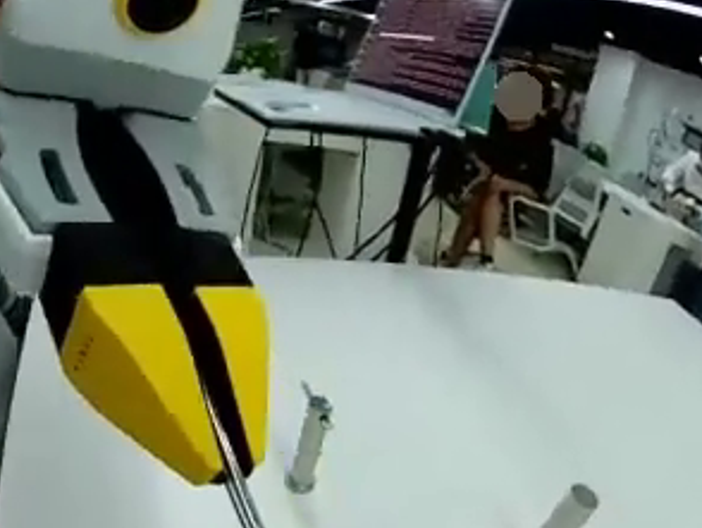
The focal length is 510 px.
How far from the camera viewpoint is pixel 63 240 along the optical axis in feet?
0.335

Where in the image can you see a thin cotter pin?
[247,512]

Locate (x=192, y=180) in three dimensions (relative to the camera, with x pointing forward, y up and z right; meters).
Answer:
(0.157, 0.028, -0.049)

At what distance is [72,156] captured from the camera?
125 millimetres

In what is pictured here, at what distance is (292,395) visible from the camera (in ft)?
1.167

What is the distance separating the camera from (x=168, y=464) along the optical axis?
0.308 ft

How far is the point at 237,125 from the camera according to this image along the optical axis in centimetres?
182.8

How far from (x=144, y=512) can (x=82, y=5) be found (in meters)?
0.240

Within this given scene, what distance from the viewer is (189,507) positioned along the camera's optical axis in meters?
0.241

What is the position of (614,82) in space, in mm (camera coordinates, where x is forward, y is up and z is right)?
(5239, 2319, 3211)

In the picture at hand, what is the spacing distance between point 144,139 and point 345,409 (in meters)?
0.258

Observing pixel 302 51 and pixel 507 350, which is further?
pixel 302 51

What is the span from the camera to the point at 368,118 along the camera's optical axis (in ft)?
2.011

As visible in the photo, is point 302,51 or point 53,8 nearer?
point 53,8

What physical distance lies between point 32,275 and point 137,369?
3.9 centimetres

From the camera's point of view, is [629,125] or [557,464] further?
[629,125]

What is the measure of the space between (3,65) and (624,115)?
20.877ft

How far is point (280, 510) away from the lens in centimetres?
25.7
